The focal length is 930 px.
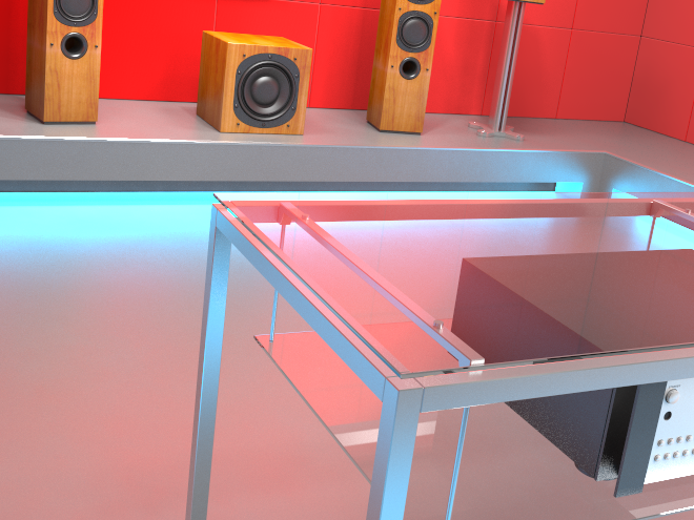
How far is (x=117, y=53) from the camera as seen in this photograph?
405 cm

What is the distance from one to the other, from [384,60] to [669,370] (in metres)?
3.31

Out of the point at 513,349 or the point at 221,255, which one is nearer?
the point at 513,349

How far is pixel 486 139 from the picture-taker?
4298mm

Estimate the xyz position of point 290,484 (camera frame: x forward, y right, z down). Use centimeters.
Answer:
(187, -11, 44)

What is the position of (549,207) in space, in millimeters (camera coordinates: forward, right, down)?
(1404, 308, -80)

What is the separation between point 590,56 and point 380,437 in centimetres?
465

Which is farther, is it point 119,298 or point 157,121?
point 157,121

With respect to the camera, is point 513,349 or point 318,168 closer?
point 513,349

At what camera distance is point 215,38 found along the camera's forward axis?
147 inches

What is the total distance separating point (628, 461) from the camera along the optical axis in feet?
3.30

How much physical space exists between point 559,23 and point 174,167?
2482 mm

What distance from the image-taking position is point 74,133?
3396mm

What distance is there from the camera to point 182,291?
2.76 m

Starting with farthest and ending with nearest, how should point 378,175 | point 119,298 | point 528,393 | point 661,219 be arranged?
point 378,175, point 119,298, point 661,219, point 528,393

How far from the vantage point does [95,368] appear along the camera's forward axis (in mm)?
2245

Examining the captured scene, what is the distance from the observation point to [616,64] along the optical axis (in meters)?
5.20

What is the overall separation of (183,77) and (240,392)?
2.34 metres

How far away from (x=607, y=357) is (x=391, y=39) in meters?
3.26

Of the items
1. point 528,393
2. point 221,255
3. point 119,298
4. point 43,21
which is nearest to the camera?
point 528,393

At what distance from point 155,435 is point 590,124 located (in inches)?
148

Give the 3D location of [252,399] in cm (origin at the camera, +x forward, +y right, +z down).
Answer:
(218, -22, 32)

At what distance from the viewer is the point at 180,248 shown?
311 cm
